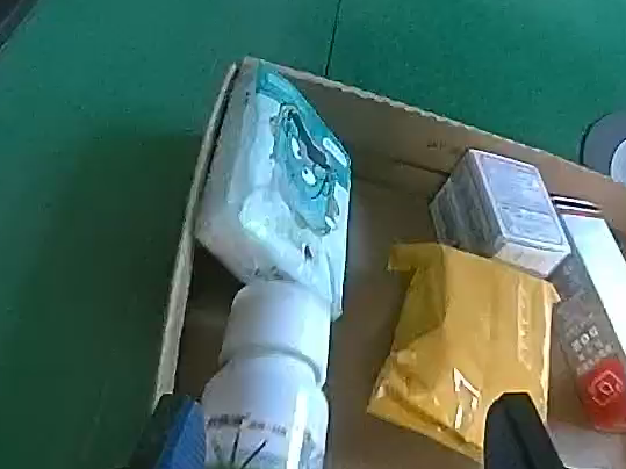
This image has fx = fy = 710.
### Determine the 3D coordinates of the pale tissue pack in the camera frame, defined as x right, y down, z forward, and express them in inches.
(-0.6, -0.7, 8.2)

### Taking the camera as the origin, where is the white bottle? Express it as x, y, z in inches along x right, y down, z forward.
(-0.7, 1.8, 6.3)

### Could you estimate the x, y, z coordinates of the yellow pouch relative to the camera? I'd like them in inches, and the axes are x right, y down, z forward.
(1.6, 1.2, 8.2)

